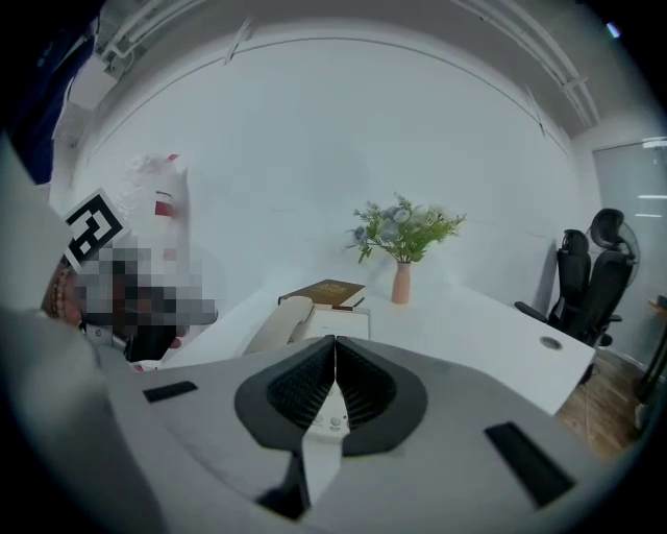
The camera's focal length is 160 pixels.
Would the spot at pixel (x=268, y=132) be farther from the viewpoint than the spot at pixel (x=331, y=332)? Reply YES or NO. YES
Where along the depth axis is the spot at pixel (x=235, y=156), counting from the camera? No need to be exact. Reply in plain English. Around 544 mm.
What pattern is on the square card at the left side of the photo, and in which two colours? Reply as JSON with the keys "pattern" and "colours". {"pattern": "blocky square marker code", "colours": ["black", "white"]}
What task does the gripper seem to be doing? Handling the telephone handset
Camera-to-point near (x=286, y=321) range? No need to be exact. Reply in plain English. Roughly 220 mm.
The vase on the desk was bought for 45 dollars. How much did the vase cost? 45 dollars
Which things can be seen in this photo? A vase of flowers, a brown book, a telephone, a white desk, black office chairs and a gripper are in view.
